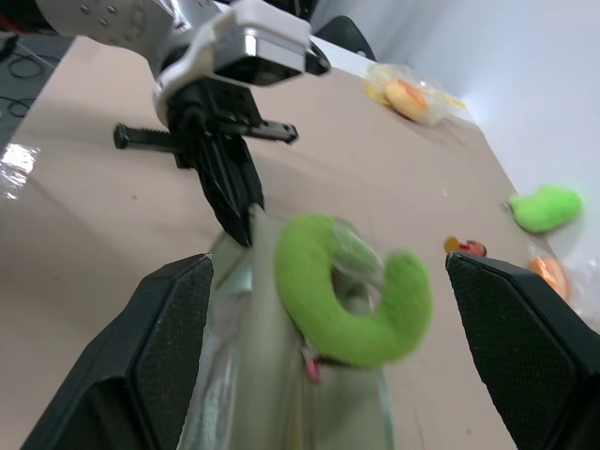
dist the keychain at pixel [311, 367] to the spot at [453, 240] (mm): 427
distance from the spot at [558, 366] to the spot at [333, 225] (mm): 96
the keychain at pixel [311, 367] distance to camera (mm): 142
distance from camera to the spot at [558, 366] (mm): 62
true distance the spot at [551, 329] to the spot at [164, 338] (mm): 69
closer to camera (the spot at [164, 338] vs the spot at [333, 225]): spot at [164, 338]
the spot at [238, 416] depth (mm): 131
